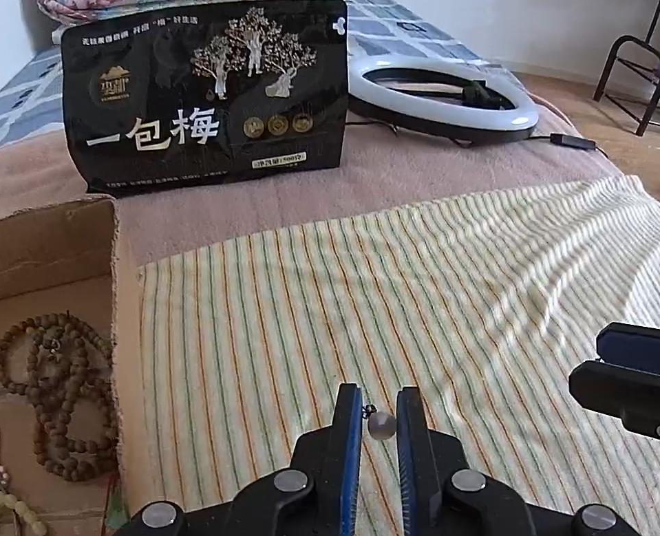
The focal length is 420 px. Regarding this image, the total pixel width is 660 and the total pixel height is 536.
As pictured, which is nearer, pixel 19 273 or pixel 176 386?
pixel 176 386

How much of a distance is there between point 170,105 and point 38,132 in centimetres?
30.4

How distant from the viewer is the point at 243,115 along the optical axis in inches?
12.68

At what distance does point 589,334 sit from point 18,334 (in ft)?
1.268

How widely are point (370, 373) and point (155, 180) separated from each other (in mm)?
241

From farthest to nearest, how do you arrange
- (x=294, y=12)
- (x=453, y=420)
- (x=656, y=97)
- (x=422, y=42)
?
(x=656, y=97) > (x=422, y=42) > (x=294, y=12) > (x=453, y=420)

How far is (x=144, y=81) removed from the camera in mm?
290

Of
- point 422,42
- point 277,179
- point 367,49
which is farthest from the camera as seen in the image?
point 422,42

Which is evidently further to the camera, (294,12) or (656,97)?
(656,97)

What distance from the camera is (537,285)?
276mm

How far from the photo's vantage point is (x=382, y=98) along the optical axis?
1.368ft

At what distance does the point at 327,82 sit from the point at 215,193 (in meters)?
0.128

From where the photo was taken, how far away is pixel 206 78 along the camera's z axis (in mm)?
304

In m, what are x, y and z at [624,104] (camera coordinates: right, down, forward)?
(1.376, -0.814, 1.561)

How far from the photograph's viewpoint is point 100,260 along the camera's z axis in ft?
0.835

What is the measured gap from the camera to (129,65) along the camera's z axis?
28.0 cm

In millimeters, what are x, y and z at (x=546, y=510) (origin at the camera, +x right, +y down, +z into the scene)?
(42, 48, 66)

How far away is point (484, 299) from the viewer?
0.878 ft

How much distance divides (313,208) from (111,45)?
0.217m

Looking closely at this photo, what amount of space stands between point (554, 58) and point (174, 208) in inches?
79.72

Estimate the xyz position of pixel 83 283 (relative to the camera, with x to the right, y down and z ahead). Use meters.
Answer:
(-0.170, 0.008, 0.257)

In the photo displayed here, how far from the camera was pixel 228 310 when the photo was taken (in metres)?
0.254

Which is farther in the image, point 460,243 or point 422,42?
point 422,42
